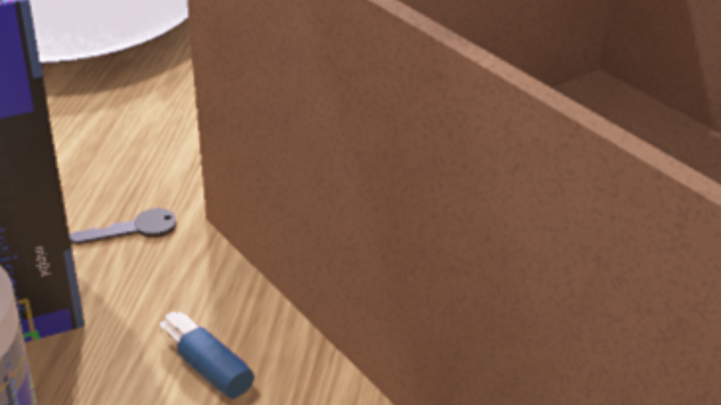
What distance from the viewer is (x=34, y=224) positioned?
1.550ft

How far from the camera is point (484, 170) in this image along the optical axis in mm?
372

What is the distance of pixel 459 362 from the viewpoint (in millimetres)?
425

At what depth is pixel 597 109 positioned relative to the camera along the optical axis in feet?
2.158
